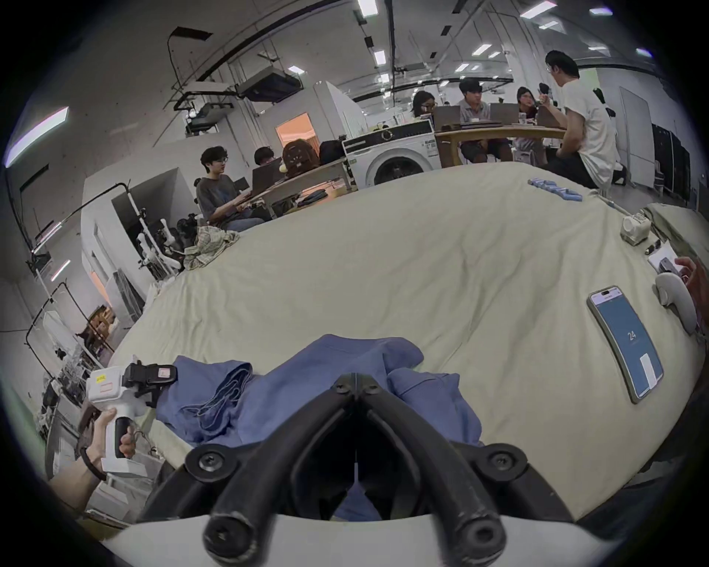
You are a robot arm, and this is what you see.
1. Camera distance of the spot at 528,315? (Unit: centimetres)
The spot at 528,315 sits about 18 cm away.
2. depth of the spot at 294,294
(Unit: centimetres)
Looks like 38 cm.
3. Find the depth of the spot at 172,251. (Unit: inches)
That's 92 in.
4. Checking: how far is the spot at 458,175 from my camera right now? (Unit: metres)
Its depth is about 0.71 m.
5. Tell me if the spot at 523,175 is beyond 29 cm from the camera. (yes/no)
yes
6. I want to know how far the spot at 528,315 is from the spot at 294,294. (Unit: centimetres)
Somewhere around 37 cm.
